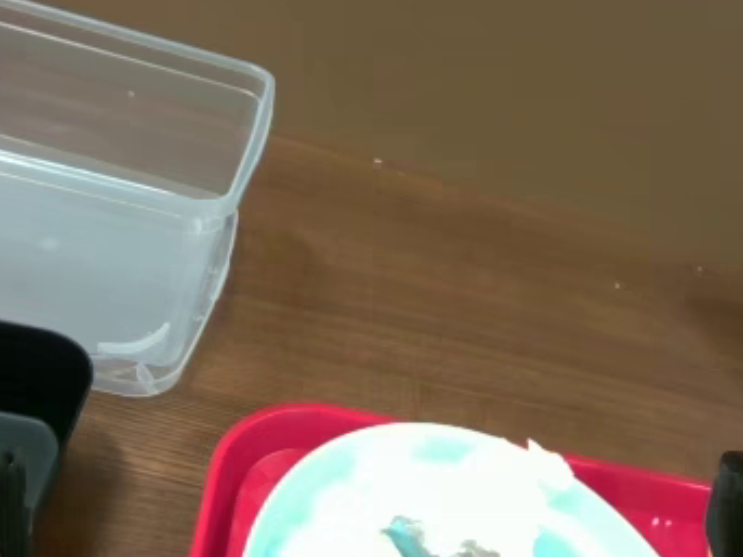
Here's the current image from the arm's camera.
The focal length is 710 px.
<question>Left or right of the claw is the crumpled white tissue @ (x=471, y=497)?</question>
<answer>right</answer>
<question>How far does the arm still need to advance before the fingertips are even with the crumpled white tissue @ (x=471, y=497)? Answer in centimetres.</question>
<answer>16.3 cm</answer>
